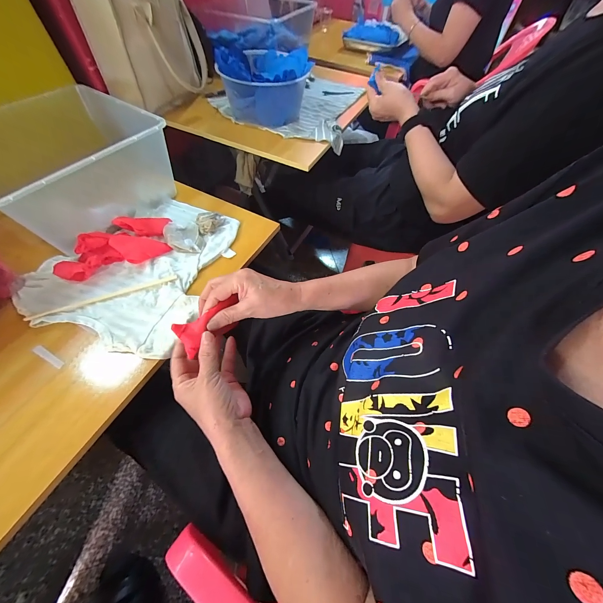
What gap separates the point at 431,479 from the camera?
0.509 ft

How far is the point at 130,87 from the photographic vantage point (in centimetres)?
63.8

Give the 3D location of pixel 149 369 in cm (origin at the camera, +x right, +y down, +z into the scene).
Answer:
(-22.5, 10.1, 37.7)

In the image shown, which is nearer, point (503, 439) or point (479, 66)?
point (503, 439)

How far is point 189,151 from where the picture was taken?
3.318 ft

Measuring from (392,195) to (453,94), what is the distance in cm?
30.0

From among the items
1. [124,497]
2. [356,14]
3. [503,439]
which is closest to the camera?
[503,439]

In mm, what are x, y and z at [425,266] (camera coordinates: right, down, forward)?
(129, -36, 264)

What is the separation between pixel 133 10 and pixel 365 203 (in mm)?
619

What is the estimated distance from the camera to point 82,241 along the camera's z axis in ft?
1.455

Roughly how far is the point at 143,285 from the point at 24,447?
25.1cm

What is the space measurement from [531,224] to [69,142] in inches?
34.19

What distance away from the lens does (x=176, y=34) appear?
0.597 meters

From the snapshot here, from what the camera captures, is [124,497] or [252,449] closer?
[252,449]

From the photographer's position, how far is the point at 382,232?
2.143ft

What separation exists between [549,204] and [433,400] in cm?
17.0

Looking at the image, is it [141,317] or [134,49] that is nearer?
[141,317]

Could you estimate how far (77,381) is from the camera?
0.362m

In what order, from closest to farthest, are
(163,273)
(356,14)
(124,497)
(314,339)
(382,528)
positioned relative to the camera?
(382,528) → (314,339) → (163,273) → (124,497) → (356,14)

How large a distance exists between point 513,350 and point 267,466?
252 mm

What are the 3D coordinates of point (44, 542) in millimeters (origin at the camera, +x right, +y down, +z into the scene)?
(-648, 607, 643)

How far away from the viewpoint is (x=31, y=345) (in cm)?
38.7

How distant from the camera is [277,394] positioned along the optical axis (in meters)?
0.337
